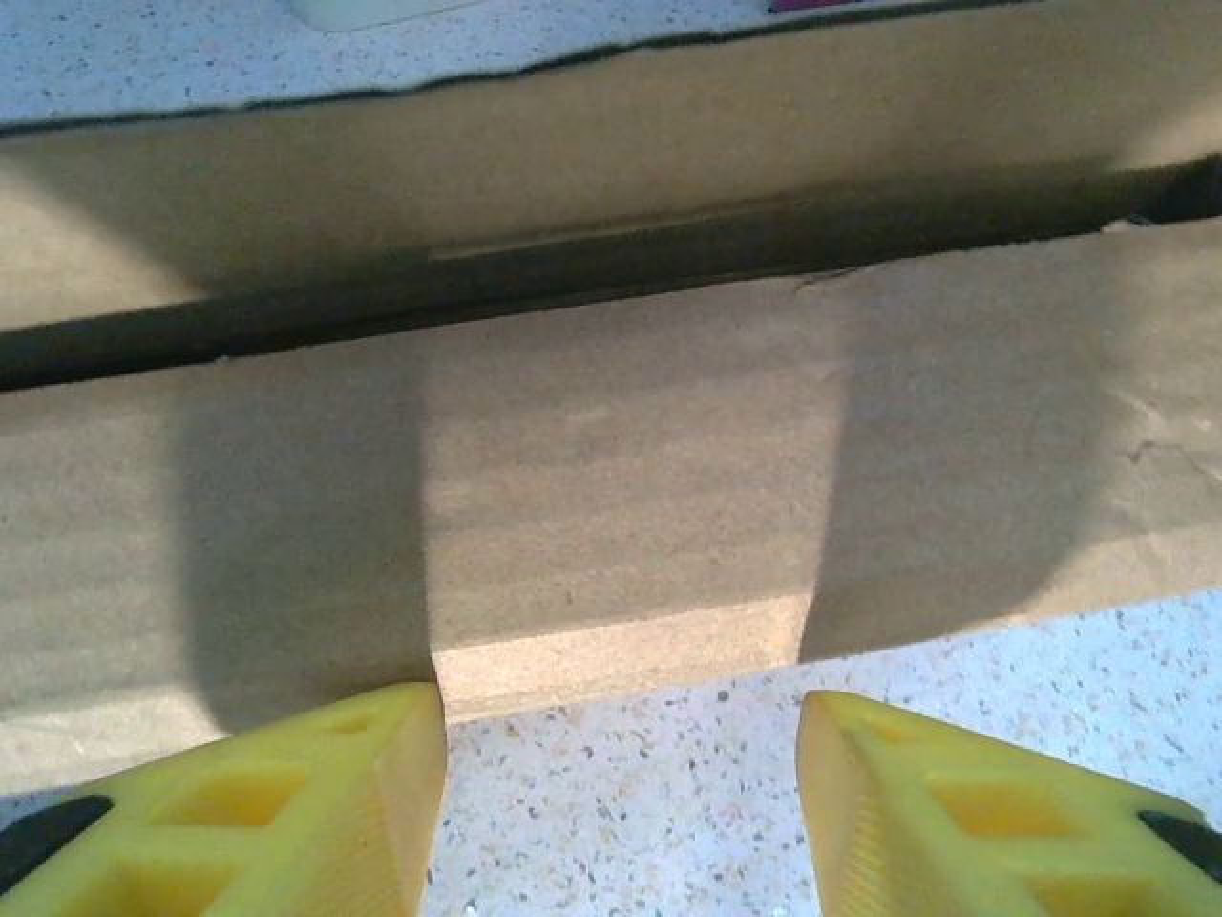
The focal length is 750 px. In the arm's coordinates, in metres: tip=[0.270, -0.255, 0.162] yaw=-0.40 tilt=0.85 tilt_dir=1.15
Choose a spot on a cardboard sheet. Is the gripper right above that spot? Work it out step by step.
Cardboard sheet: pixel (638, 495)
Spot straight below the gripper: (611, 745)
Error right in the image ≈ 0.002 m
Error up in the image ≈ 0.025 m
Image right, in the arm's axes = (cos(yaw), sin(yaw)) = (cos(-0.40), sin(-0.40)) = (0.921, -0.389)
Image up, in the arm's axes = (-sin(yaw), cos(yaw)) = (0.389, 0.921)
Move = error right × image right + error up × image up = 0.002 × (0.921, -0.389) + 0.025 × (0.389, 0.921) = (0.012, 0.022) m
Target = tip + move = (0.270, -0.255) + (0.012, 0.022) = (0.282, -0.233) m
Length of the move = √(0.012² + 0.022²) = 0.025 m
Lined up (within 0.02 m)? 0.025 ≥ 0.02, so no
